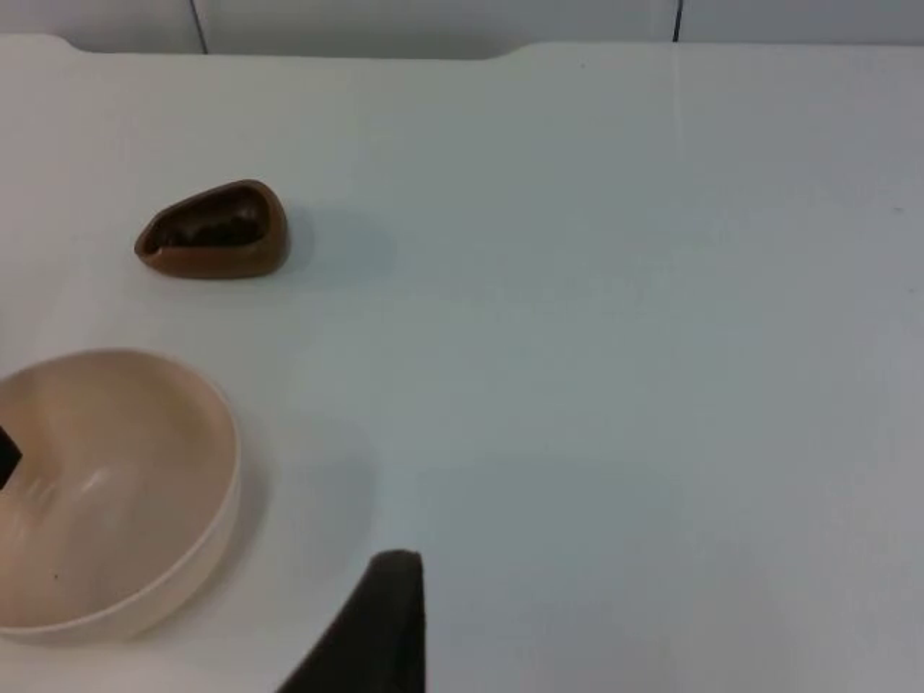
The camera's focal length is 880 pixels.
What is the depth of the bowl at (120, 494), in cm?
42.5
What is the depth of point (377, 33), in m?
0.751
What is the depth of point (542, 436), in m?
0.474
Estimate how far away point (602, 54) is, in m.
0.722
